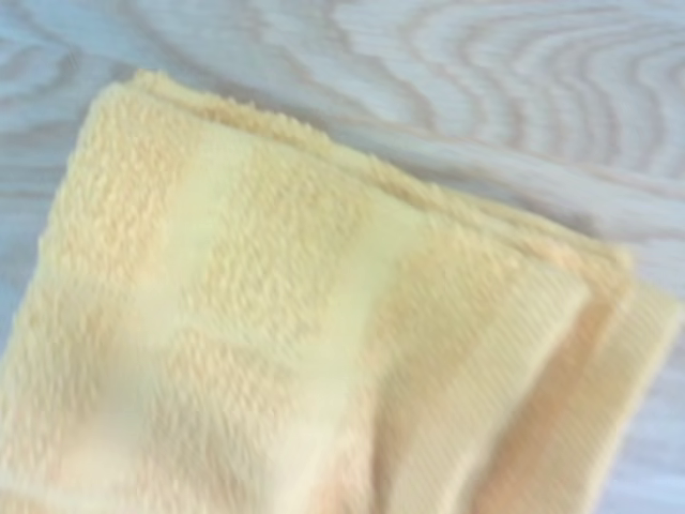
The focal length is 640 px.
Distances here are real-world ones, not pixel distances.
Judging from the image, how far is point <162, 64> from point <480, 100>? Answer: Around 9.6 cm.
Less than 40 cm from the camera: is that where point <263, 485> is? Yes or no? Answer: Yes.
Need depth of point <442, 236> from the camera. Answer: Around 18.8 cm.
